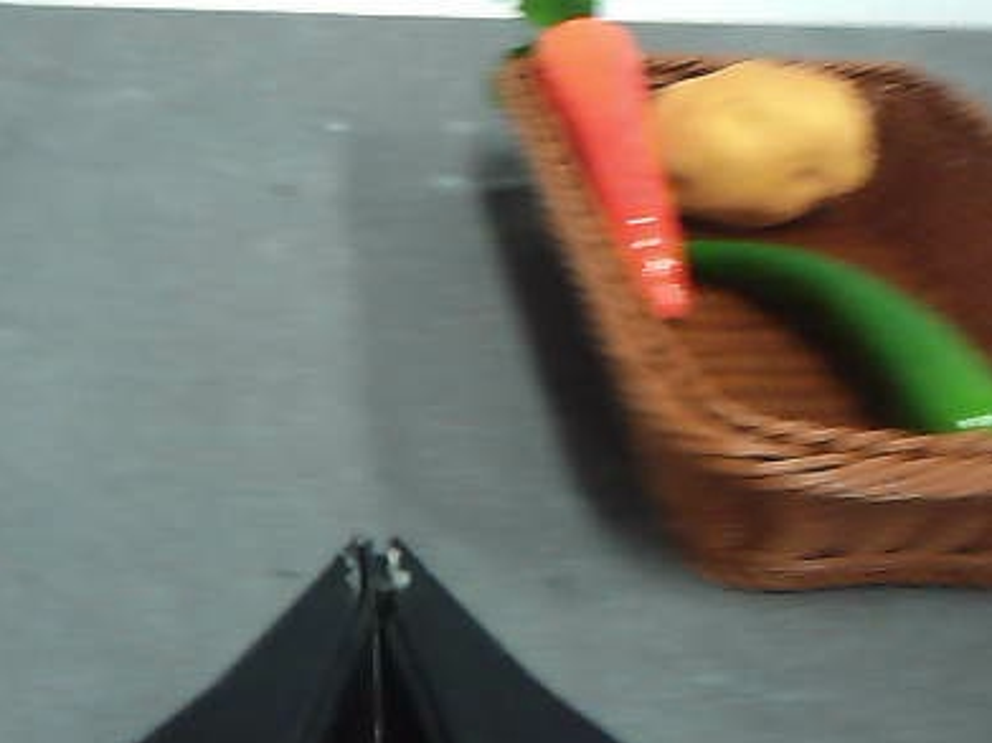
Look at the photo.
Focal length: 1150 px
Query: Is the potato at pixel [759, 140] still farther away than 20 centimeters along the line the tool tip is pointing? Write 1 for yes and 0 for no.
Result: 1
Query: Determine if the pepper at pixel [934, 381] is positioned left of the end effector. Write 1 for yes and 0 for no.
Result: 0
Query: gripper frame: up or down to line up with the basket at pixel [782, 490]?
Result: For pointing at the basket at pixel [782, 490], the required vertical shift in the tool frame is down.
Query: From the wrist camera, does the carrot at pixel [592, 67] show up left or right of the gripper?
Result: In the photo, the carrot at pixel [592, 67] is found to the right of the gripper.
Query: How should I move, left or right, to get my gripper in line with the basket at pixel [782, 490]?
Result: In this image, the basket at pixel [782, 490] sits on the gripper's right.
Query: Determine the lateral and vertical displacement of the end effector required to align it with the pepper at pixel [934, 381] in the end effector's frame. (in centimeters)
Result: The alignment correction needed for the pepper at pixel [934, 381] in the end effector's frame is 16 centimeters to the right and 5 centimeters down.
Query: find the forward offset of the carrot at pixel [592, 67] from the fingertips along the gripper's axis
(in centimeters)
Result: Along the tool axis, the carrot at pixel [592, 67] sits beyond the tool tip by 33 centimeters.
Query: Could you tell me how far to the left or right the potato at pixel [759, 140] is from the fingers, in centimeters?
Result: The lateral move that lines the hand up with the potato at pixel [759, 140] is 14 centimeters to the right.
